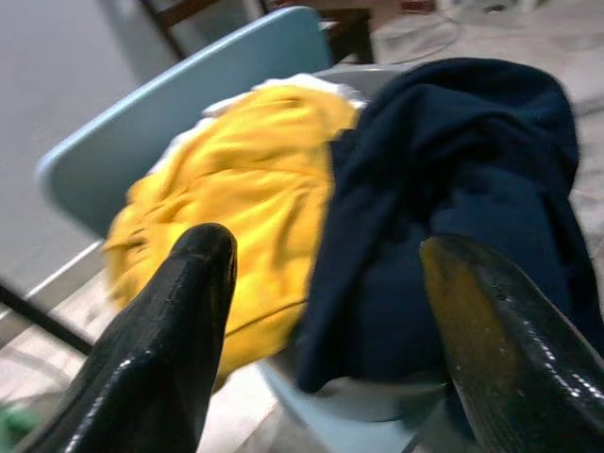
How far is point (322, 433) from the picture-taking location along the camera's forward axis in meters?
0.479

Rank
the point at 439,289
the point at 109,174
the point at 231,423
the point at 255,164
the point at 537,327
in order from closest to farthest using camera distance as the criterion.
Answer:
the point at 537,327 → the point at 439,289 → the point at 255,164 → the point at 109,174 → the point at 231,423

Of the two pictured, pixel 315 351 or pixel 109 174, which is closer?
pixel 315 351

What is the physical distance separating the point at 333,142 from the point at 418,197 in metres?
0.075

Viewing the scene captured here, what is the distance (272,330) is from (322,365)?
0.135ft

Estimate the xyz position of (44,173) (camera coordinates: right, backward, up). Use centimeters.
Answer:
(-25.0, -36.9, 5.5)

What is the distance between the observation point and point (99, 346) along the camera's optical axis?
0.060 m

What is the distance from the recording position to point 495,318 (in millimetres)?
67

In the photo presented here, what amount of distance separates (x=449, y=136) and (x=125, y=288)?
252 millimetres

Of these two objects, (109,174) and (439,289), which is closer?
(439,289)

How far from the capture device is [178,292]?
67mm

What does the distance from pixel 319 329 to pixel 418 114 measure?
153 millimetres

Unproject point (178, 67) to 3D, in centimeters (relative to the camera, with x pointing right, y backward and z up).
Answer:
(-13.5, -41.6, 17.8)

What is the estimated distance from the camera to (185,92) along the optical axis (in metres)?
0.422

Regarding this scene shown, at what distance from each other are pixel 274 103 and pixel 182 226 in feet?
0.416

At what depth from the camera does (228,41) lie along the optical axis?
43.5 centimetres

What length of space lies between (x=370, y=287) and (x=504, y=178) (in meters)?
0.100

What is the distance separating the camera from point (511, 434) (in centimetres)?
6.5

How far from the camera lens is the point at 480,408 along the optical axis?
0.074m

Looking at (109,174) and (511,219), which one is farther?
(109,174)

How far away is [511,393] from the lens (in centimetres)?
6.4

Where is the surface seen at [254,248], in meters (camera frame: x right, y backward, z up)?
(-0.034, -0.270, -0.014)

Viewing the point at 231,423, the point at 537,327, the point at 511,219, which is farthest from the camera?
the point at 231,423
